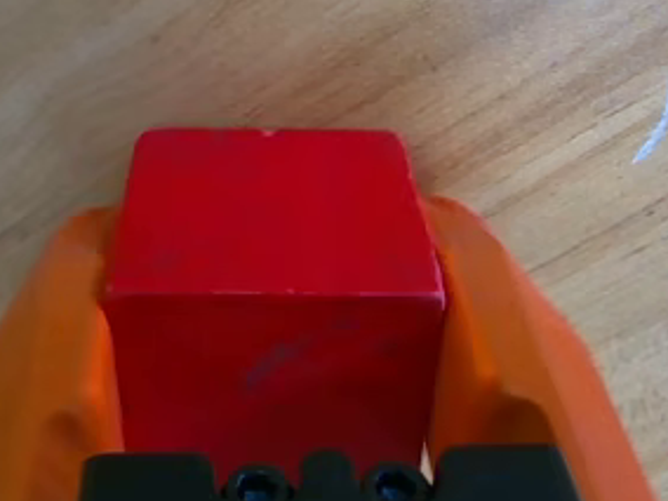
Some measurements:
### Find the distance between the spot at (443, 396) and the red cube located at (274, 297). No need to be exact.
approximately 1 in

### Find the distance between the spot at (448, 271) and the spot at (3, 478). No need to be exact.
approximately 2 in

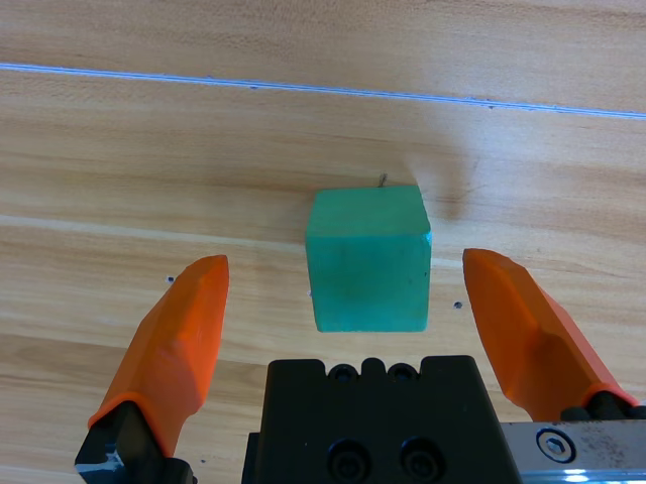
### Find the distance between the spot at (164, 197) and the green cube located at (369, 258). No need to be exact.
approximately 4 in

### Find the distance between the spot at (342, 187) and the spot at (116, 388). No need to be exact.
approximately 4 in

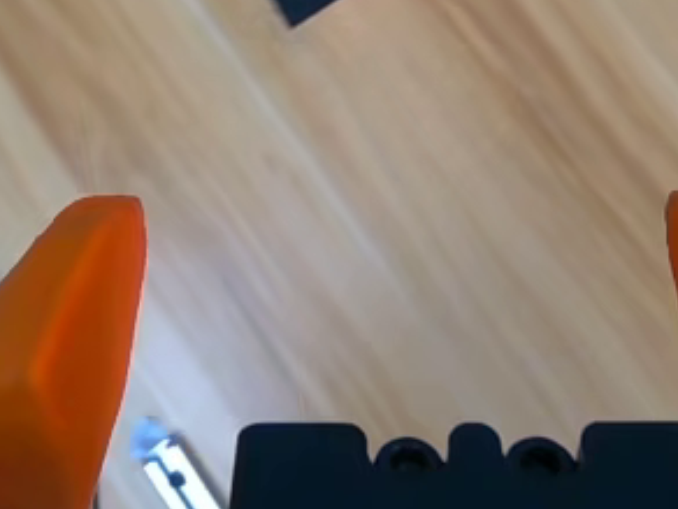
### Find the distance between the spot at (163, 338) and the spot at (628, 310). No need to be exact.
approximately 8 in

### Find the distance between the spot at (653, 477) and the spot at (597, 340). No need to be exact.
approximately 13 in

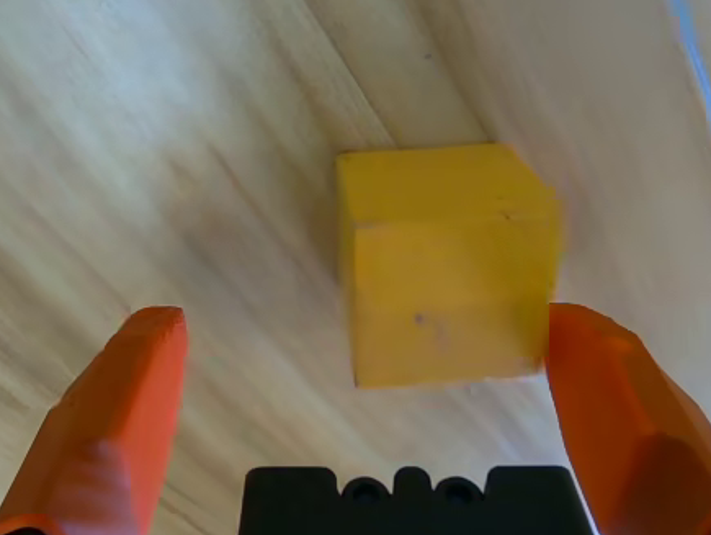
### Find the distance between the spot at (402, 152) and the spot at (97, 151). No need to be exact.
approximately 3 in

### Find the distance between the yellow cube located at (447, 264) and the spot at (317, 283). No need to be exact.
approximately 2 in

